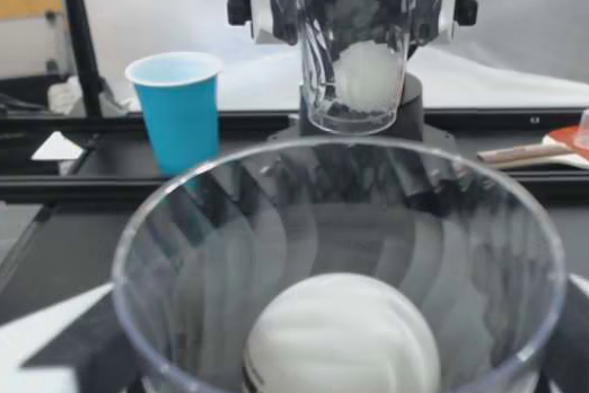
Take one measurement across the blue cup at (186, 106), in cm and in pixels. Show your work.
True span: about 7.3 cm
Endpoints: (146, 121), (216, 96)
Span in pixels = sqrt((216 - 146)^2 + (121 - 96)^2) = 74 px
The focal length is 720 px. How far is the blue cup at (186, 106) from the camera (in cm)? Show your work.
Distance = focal length * true span / span in pixels = 720 * 7.3 / 74 = 71.0 cm
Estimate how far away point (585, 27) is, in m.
0.920
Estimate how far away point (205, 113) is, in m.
0.711
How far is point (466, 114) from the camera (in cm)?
83.9
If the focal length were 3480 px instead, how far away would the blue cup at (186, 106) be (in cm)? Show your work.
Distance = focal length * true span / span in pixels = 3480 * 7.3 / 74 = 343.3 cm
